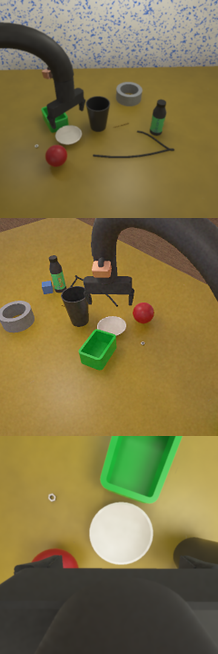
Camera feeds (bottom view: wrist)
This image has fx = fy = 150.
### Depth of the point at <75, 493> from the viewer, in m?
0.225 metres

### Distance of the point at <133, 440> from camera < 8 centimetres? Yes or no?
no

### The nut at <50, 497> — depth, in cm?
22.7 centimetres

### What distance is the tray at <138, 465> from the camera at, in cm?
20.5 centimetres

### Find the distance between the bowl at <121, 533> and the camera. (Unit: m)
0.231 metres

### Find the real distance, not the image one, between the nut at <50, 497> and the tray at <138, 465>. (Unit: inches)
5.2 inches

